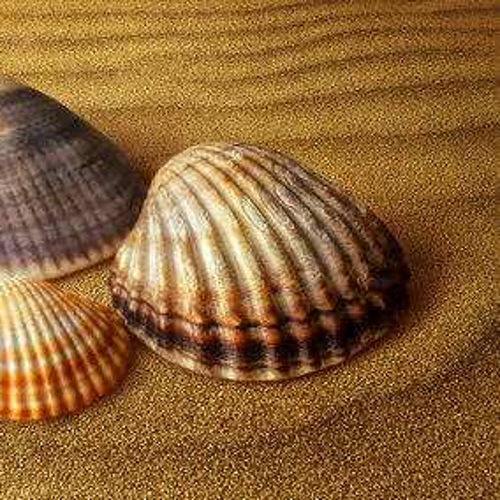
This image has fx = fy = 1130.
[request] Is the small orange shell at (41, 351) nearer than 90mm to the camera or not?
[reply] no
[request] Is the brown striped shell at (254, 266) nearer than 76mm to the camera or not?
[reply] no
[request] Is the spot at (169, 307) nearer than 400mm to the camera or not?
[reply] yes
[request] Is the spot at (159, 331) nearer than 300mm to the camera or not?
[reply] yes
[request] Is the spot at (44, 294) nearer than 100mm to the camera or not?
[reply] no
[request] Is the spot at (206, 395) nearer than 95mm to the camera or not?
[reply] no
